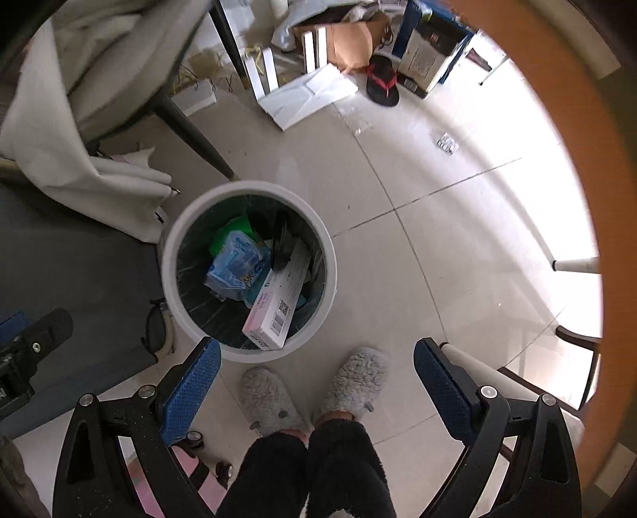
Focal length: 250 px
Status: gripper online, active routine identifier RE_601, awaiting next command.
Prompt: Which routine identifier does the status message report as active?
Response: RE_601

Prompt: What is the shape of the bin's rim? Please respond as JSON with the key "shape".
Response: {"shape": "round"}

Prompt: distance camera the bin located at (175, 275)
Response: 317 mm

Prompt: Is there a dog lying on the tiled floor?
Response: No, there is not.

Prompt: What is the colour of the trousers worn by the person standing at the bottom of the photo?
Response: The trousers are black.

